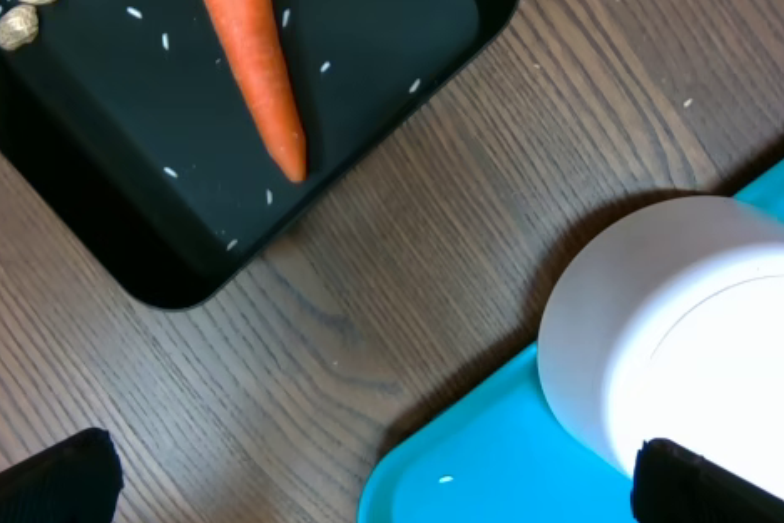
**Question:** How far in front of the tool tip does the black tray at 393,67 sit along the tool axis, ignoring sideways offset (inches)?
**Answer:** 6.5

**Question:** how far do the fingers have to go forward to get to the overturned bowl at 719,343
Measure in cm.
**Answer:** 7.0

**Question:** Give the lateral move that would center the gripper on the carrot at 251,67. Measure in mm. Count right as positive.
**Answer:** -48

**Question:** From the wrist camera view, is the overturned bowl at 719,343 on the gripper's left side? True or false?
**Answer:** false

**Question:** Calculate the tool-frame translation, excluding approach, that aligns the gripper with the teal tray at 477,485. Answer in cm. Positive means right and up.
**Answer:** 4.5, -12.4

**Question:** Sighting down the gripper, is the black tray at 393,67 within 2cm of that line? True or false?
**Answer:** false

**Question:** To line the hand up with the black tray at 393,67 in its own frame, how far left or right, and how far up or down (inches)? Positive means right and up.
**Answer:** 0.3, 1.9

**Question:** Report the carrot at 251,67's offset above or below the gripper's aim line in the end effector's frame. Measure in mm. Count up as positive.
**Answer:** 50

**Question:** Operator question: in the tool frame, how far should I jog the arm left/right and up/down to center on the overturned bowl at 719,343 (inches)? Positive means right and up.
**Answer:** 4.2, -0.9

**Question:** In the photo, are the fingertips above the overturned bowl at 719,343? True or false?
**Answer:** false

